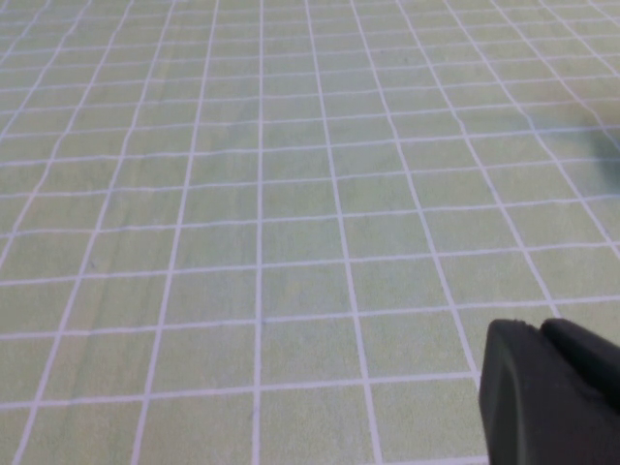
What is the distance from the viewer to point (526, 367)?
0.290 ft

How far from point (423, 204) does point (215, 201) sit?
0.423 ft

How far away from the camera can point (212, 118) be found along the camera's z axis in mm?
443

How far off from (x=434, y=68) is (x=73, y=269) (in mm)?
339

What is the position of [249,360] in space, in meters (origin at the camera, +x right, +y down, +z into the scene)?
(-0.027, 0.056, 0.273)

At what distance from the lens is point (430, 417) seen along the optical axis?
0.821ft

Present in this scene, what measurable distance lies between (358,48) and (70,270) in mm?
338

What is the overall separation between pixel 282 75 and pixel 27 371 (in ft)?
1.052

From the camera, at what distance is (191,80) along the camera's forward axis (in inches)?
19.39

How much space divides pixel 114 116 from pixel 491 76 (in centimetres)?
30.5

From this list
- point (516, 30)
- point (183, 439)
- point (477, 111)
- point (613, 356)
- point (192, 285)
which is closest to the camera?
point (613, 356)

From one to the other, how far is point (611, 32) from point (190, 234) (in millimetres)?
453

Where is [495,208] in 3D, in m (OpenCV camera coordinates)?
(0.114, -0.019, 0.355)

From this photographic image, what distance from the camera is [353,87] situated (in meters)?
0.478

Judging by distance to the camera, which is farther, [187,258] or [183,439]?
[187,258]

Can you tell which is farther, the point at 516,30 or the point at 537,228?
the point at 516,30

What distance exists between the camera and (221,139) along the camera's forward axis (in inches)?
16.53

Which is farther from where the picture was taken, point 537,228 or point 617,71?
point 617,71

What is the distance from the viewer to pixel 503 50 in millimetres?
525

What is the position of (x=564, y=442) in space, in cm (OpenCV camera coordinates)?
(2.9, 2.3, 6.6)

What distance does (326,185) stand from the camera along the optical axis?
1.233 feet

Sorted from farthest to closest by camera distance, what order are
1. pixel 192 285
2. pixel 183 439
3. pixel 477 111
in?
1. pixel 477 111
2. pixel 192 285
3. pixel 183 439

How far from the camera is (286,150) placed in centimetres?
40.8
